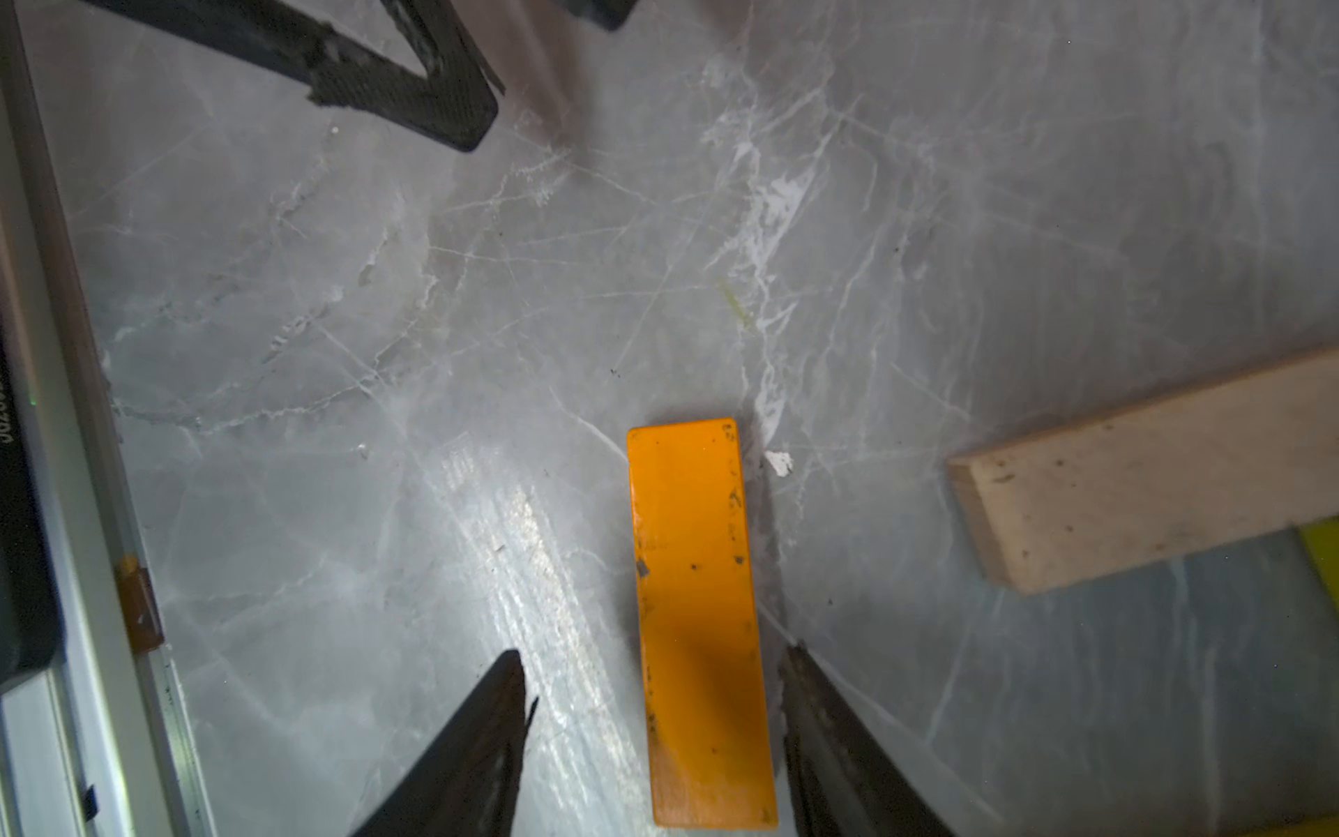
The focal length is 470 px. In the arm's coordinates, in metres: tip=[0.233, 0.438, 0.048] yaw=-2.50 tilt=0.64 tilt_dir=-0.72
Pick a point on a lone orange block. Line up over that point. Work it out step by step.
Lone orange block: at (692, 579)
Going straight down, the gripper lands at: (669, 648)
Offset right in the image ~ 0.006 m
Offset up in the image ~ 0.014 m
Image right, in the arm's axes = (cos(yaw), sin(yaw)) = (cos(-2.50), sin(-2.50)) = (-0.801, -0.598)
Image up, in the arm's axes = (-sin(yaw), cos(yaw)) = (0.598, -0.801)
Move = offset right * image right + offset up * image up = 0.006 * (-0.801, -0.598) + 0.014 * (0.598, -0.801) = (0.004, -0.015) m
Target = tip + move = (0.233, 0.438) + (0.004, -0.015) = (0.237, 0.423) m
Distance to move = sqrt(0.004**2 + (-0.015)**2) = 0.016 m
Lined up before the move (within 0.02 m)? 0.016 < 0.02, so yes
